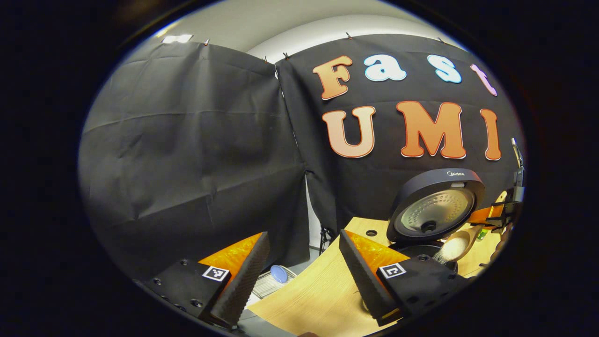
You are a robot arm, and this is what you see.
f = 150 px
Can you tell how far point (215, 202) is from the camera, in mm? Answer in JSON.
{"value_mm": 509}
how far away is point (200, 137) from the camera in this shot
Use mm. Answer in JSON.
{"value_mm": 488}
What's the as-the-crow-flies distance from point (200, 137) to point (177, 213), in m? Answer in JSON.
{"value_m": 0.345}
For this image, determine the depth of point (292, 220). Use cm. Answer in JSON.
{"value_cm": 101.3}
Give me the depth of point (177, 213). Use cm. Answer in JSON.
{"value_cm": 36.9}
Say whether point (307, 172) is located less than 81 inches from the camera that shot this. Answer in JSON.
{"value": true}
